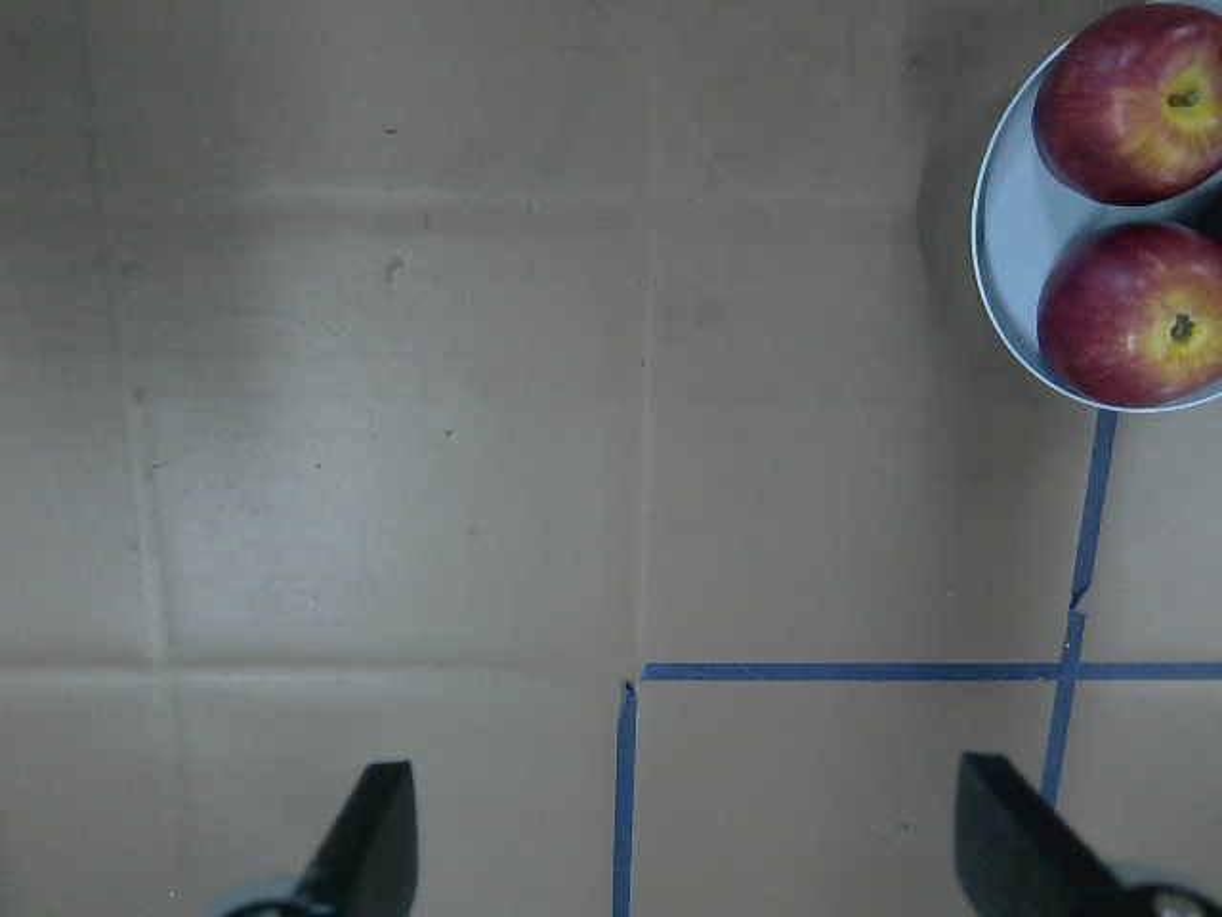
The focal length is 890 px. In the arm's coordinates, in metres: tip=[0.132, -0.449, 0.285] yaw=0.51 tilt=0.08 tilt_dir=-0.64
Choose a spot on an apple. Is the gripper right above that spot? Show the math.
Apple: at (1131, 304)
Where the gripper would land: (625, 476)
Offset right in the picture ≈ 0.207 m
Offset up in the picture ≈ 0.081 m
Picture right, in the arm's axes = (cos(yaw), sin(yaw)) = (cos(0.51), sin(0.51)) = (0.873, 0.488)
Picture up, in the arm's axes = (-sin(yaw), cos(yaw)) = (-0.488, 0.873)
Move = offset right · picture right + offset up · picture up = 0.207 · (0.873, 0.488) + 0.081 · (-0.488, 0.873) = (0.141, 0.172) m
Target = tip + move = (0.132, -0.449) + (0.141, 0.172) = (0.273, -0.277) m
Distance to move = √(0.141² + 0.172²) = 0.222 m
Lined up (within 0.02 m)? 0.222 ≥ 0.02, so no
